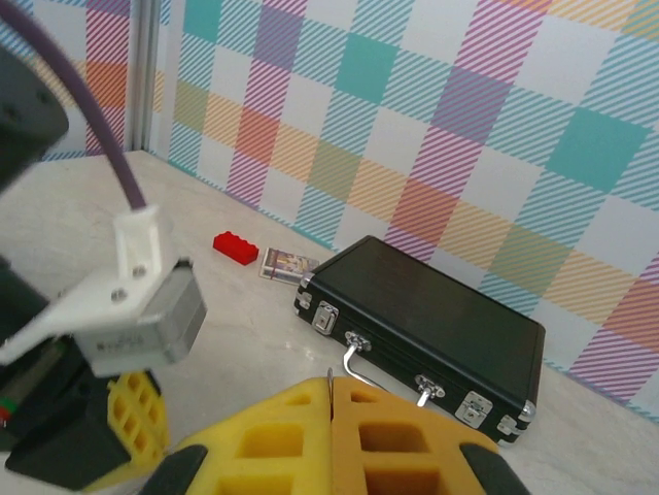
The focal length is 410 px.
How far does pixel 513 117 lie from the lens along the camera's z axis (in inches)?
22.27

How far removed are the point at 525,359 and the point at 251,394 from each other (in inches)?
12.75

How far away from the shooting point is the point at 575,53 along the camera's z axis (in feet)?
1.681

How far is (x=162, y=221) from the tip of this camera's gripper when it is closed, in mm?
129

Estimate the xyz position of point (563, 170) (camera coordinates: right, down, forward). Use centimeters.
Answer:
(33.1, -10.8, 55.5)

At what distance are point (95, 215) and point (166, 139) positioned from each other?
341 mm

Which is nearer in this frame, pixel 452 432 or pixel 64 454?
pixel 452 432

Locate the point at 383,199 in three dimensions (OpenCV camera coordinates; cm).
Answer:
(10.1, -8.4, 69.4)

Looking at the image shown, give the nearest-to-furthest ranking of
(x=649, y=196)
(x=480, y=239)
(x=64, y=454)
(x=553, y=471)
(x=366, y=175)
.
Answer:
(x=64, y=454), (x=553, y=471), (x=649, y=196), (x=480, y=239), (x=366, y=175)

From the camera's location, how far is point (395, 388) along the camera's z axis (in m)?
0.471

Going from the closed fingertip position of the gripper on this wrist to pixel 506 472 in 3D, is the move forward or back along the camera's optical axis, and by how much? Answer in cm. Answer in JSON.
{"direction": "back", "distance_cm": 3.7}

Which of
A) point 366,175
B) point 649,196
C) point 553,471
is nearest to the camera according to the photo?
point 553,471

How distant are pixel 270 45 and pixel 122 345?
0.680 m

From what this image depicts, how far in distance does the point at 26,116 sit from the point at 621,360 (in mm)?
735

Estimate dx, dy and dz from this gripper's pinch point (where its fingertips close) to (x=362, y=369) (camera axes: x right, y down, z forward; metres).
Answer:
(0.044, 0.108, 0.389)

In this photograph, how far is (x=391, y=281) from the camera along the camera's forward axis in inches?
21.86

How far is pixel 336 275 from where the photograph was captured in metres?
0.526

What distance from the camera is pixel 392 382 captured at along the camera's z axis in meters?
0.478

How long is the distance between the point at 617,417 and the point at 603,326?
0.404 feet

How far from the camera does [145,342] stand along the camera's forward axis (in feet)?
0.516

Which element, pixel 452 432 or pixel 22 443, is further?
pixel 22 443

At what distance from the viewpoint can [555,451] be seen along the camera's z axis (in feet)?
1.507

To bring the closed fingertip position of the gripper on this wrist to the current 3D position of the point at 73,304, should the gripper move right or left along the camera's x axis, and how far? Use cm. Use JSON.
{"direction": "left", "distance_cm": 10.3}

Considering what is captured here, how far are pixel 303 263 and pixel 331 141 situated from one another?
0.756ft

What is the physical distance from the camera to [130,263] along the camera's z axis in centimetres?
17.8

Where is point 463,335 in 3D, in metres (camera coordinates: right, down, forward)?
(0.169, 0.105, 0.489)

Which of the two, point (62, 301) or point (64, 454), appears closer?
point (62, 301)
